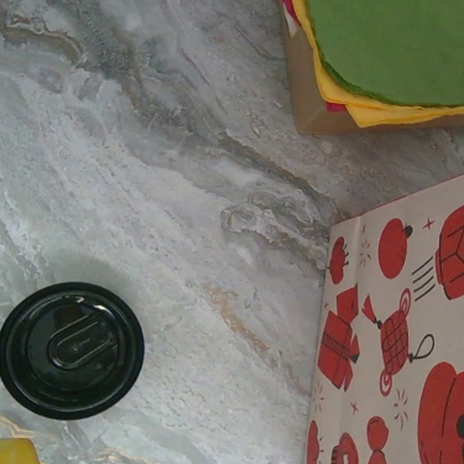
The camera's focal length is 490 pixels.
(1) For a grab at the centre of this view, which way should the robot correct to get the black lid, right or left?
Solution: left
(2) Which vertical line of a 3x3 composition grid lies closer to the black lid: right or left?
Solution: left
